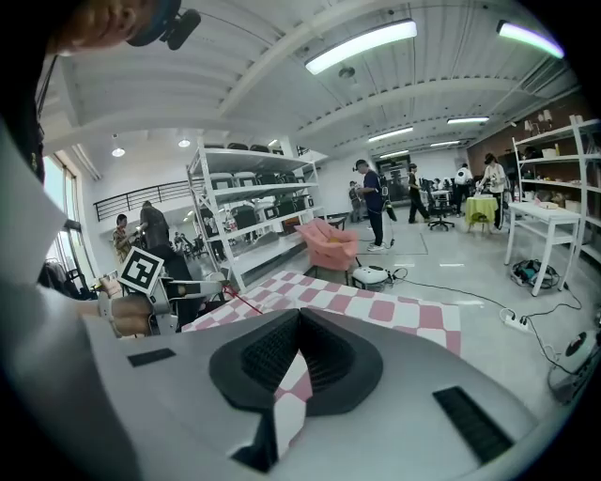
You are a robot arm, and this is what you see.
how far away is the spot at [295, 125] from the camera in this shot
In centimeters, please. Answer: about 267.2 centimeters
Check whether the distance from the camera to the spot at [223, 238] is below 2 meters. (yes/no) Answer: yes
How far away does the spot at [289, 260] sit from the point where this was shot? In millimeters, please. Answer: about 2634 millimeters
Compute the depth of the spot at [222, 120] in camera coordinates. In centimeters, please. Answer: about 162.0 centimeters
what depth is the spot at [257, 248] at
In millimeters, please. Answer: about 2025 millimeters
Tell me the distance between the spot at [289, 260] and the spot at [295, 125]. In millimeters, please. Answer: about 2953 millimeters
